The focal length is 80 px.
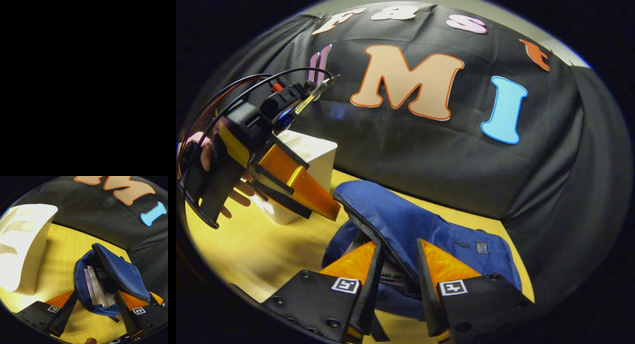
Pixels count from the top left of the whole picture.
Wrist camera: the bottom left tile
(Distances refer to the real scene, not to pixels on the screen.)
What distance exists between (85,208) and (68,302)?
42.3 centimetres

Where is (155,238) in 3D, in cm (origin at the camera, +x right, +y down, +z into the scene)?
(64.1, -24.5, 42.8)

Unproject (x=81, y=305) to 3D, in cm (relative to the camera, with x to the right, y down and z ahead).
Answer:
(-1.9, 18.7, 22.6)

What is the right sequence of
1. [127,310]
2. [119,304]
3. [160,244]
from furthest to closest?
[160,244], [119,304], [127,310]

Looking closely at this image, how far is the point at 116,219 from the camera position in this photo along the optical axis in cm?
35.8

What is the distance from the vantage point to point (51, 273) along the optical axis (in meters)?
0.265

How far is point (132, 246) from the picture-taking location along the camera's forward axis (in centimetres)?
56.9

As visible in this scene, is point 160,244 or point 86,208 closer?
point 86,208

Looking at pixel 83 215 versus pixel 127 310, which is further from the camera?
pixel 83 215

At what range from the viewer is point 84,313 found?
0.695 feet

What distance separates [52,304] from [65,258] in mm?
267

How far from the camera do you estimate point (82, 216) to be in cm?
34.7

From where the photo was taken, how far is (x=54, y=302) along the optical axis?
0.088m

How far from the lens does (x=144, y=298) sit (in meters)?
0.078

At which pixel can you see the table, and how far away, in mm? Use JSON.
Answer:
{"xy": [60, 253], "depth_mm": 332}

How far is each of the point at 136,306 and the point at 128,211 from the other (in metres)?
0.487

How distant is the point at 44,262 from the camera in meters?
0.271

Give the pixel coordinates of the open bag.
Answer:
[121,274]

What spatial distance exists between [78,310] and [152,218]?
735 mm
